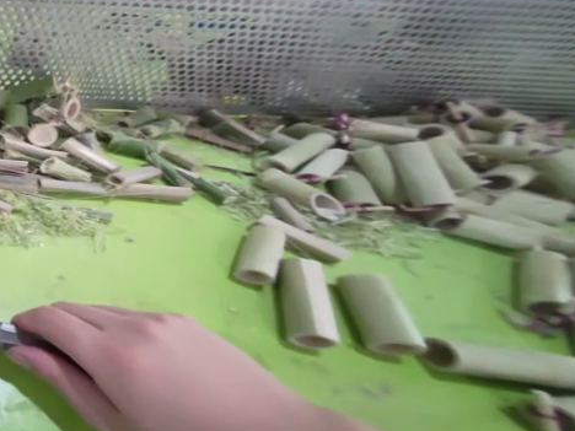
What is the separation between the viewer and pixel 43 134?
35.7 centimetres

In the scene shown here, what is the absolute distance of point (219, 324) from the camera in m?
0.340

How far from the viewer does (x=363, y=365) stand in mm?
378

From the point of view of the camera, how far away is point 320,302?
376mm

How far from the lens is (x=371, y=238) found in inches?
20.03

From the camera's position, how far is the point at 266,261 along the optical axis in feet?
1.288

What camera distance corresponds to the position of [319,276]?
15.75 inches
